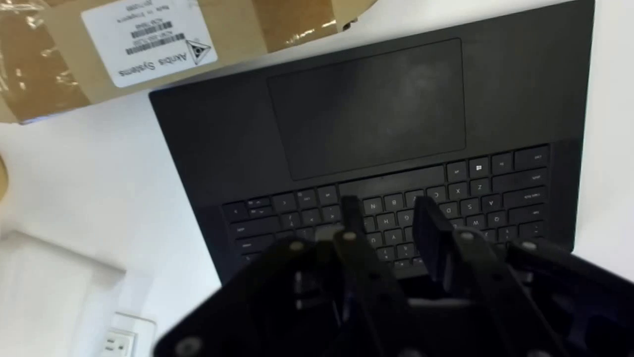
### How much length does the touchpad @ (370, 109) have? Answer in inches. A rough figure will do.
Around 6 inches.

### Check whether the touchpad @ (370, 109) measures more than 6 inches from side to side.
Nope.

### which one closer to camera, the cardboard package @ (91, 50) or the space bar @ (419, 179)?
The cardboard package.

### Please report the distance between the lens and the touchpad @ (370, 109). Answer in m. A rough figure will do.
Around 0.29 meters.

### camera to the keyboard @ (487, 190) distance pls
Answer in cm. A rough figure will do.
Around 32 centimeters.

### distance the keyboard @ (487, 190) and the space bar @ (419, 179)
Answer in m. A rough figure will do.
Around 0.06 meters.

